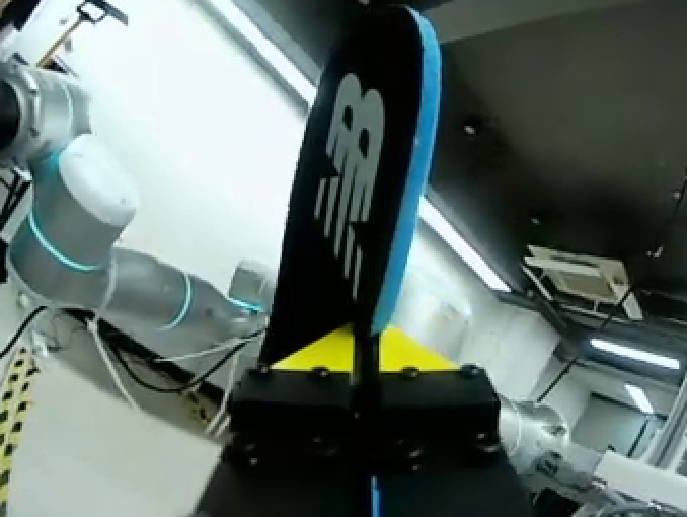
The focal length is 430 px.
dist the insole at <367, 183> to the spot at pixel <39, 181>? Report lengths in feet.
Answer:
1.3 feet
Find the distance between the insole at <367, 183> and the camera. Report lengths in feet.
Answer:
0.4 feet
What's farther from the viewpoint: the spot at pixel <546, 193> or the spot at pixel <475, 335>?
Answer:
the spot at pixel <475, 335>
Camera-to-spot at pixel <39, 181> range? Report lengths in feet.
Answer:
1.1 feet
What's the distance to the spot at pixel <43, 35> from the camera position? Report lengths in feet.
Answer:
7.1 feet
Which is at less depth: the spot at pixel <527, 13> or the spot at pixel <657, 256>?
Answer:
the spot at pixel <527, 13>
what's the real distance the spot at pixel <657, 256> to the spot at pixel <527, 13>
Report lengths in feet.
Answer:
9.0 feet
